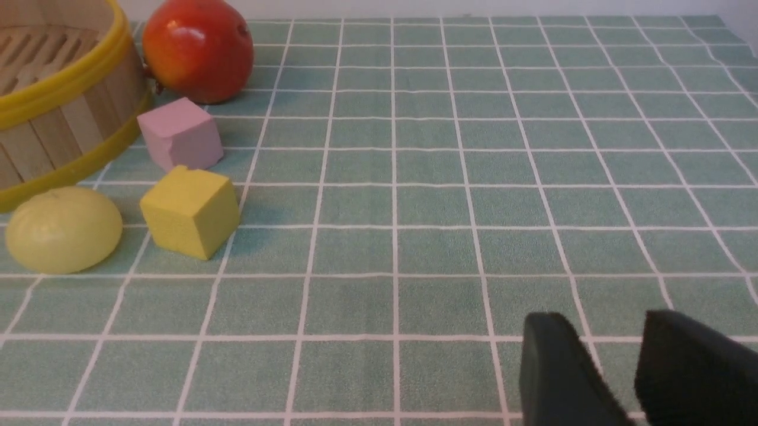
To be placed on the basket @ (x=74, y=87), does the yellow cube @ (x=188, y=206) have to go down or up in the frame?

Up.

Taking the yellow cube @ (x=188, y=206) as the fixed target, in which direction, right or left, must the basket @ (x=74, y=87) travel within the frame?

Right.

Is the width of the yellow cube @ (x=188, y=206) over 13 cm?

No.

